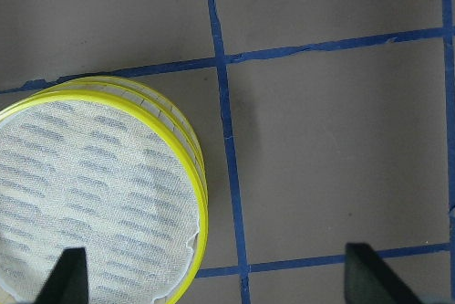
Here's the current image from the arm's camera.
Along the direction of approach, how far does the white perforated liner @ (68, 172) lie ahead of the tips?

0.221 m

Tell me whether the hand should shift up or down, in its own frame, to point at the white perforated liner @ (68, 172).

down

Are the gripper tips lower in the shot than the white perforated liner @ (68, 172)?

yes

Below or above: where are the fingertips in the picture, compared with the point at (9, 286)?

above

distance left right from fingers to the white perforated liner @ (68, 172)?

0.114 m to the left

